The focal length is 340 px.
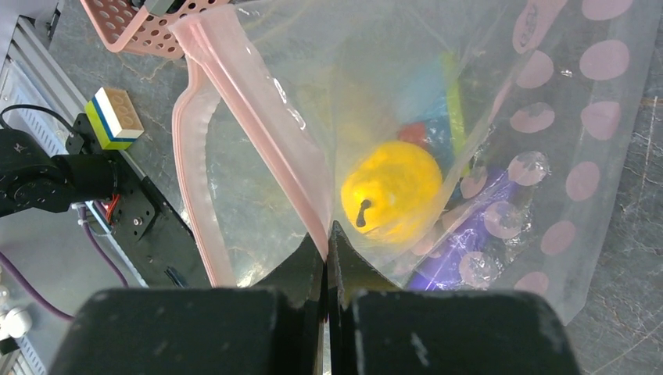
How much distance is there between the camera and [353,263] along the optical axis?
96mm

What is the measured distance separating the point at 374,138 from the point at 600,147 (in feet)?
0.543

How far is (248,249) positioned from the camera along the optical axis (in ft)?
1.276

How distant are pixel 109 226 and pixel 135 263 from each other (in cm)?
7.2

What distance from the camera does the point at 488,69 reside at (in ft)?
0.877

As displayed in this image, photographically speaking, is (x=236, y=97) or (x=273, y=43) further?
(x=273, y=43)

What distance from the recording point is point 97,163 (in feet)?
1.419

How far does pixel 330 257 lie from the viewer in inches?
4.05

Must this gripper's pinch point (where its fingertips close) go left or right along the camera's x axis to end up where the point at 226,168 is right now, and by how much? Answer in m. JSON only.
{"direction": "left", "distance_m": 0.117}

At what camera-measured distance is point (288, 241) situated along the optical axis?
1.197ft

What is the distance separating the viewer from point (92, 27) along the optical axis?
461 mm

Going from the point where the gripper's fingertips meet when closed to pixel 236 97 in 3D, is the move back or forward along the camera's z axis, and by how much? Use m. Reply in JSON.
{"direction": "back", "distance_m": 0.039}

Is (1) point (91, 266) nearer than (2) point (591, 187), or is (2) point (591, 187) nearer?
(2) point (591, 187)

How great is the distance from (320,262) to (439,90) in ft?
0.748

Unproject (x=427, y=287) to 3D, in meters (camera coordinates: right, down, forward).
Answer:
(0.081, 0.082, 0.280)

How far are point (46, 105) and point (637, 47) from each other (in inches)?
27.82

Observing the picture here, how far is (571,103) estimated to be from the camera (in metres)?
0.248

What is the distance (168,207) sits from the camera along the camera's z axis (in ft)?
1.425

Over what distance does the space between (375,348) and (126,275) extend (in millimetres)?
554

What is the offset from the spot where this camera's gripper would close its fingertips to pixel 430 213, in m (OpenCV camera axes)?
(0.082, 0.003, 0.121)

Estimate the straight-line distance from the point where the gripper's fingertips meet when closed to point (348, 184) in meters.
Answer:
0.112

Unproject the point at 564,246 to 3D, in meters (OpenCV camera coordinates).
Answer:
(0.182, 0.045, 0.259)

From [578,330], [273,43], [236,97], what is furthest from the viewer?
[273,43]

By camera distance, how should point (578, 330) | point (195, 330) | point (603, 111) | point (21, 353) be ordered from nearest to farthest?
point (195, 330), point (603, 111), point (578, 330), point (21, 353)

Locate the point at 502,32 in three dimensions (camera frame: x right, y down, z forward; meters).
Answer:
(0.134, -0.122, 0.261)

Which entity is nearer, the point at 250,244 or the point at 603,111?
the point at 603,111

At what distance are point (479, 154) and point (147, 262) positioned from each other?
432 mm
